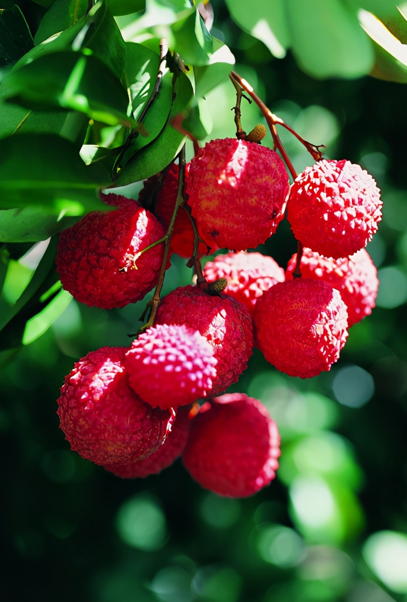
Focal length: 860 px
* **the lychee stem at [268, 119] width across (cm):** 0.3
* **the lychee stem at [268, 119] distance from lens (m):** 0.300
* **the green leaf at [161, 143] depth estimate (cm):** 26.6
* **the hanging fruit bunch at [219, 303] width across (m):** 0.095
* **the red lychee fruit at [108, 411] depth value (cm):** 26.1
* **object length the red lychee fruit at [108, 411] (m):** 0.036
